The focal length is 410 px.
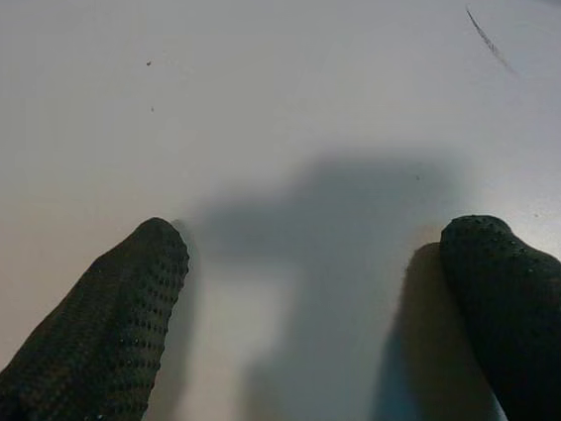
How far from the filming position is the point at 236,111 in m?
0.120

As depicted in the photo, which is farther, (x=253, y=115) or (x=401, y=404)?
(x=253, y=115)

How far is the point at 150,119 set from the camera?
121mm

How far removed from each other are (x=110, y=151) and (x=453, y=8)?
0.119 metres

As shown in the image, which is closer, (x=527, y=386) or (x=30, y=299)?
(x=527, y=386)

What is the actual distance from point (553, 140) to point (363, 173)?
5.4 cm

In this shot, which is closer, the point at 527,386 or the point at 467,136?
the point at 527,386

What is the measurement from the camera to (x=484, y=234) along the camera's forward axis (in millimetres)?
79

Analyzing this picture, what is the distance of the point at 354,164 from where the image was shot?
11.1 centimetres

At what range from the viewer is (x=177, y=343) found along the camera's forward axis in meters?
0.096

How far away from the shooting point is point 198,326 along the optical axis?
0.097 m

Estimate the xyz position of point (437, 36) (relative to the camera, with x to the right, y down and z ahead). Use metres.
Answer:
(0.050, -0.056, 0.128)

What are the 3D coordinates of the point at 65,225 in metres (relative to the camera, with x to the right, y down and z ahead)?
(-0.058, 0.004, 0.107)

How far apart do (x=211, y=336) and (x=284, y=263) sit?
25mm

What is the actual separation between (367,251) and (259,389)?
42 mm

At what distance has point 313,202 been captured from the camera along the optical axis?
0.354 ft

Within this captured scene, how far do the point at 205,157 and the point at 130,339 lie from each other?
0.061m

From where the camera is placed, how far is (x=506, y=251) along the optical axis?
0.239 ft

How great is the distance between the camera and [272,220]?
107 millimetres

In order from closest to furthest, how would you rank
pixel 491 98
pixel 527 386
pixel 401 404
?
pixel 527 386
pixel 401 404
pixel 491 98

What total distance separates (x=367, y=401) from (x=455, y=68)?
0.098 m

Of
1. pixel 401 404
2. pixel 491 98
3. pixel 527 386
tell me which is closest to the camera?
pixel 527 386

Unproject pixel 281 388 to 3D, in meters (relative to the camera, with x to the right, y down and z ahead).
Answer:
(0.000, 0.041, 0.091)
